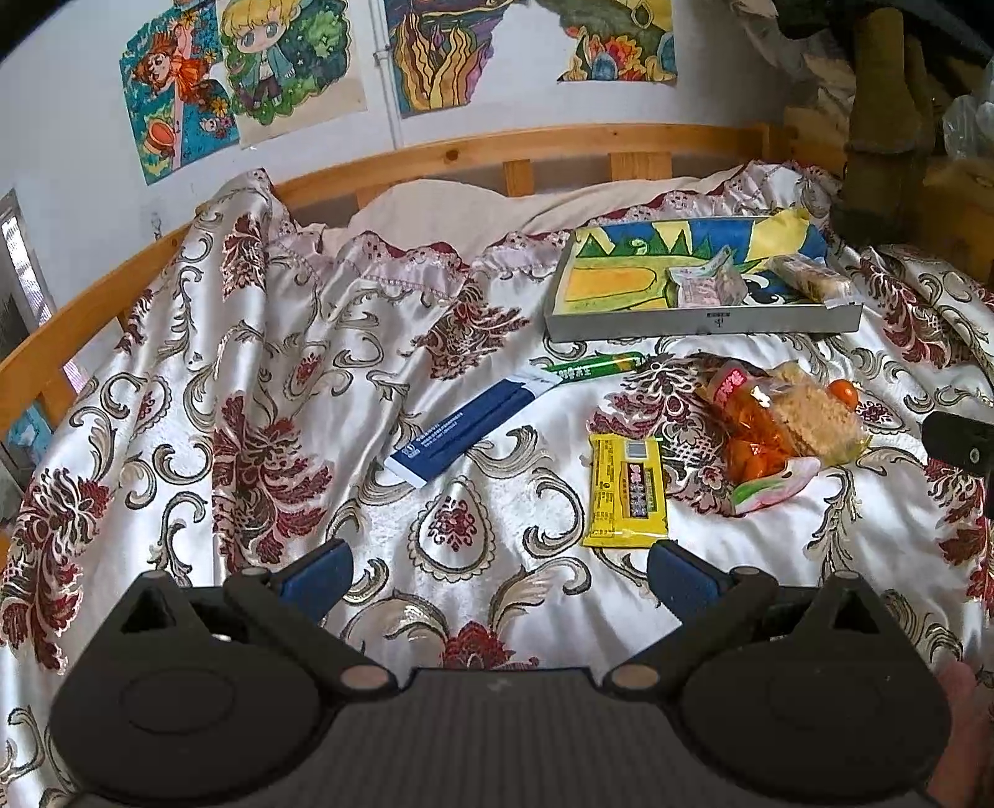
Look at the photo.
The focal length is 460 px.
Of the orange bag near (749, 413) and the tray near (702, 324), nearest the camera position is the orange bag.
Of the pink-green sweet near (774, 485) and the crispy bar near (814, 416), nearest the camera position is the pink-green sweet.
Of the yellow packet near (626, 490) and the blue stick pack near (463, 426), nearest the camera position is the yellow packet.
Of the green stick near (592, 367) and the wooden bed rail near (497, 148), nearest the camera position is the green stick.
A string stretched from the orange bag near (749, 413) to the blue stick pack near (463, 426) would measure 22 centimetres.
